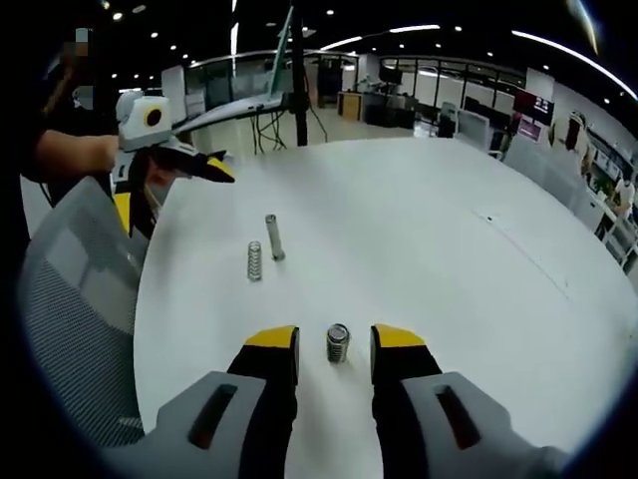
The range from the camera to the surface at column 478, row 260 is 24.0 cm.
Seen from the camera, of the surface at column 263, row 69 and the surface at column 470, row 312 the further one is the surface at column 263, row 69.
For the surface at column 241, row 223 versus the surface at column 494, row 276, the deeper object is the surface at column 241, row 223.
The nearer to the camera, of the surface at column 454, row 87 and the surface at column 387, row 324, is the surface at column 387, row 324.
